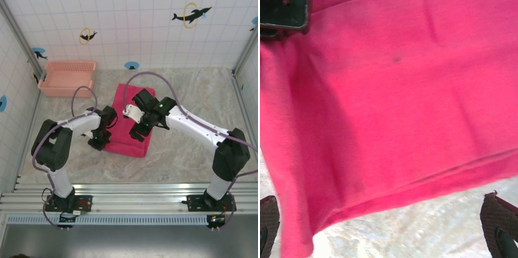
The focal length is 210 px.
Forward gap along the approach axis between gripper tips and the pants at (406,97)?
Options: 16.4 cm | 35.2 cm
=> 16.4 cm
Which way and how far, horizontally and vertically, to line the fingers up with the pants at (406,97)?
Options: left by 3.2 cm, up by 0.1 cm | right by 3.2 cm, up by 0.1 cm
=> right by 3.2 cm, up by 0.1 cm
